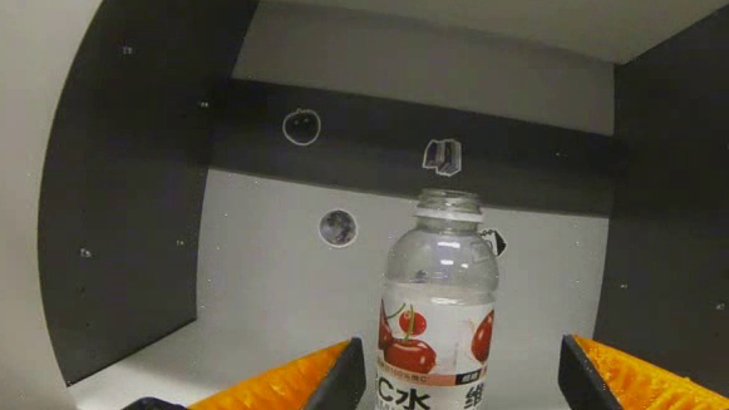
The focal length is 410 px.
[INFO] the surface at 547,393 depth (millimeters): 320
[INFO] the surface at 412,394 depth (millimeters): 183
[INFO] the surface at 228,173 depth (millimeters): 423
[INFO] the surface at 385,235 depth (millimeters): 422
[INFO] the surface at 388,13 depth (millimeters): 408
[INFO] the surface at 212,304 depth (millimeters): 428
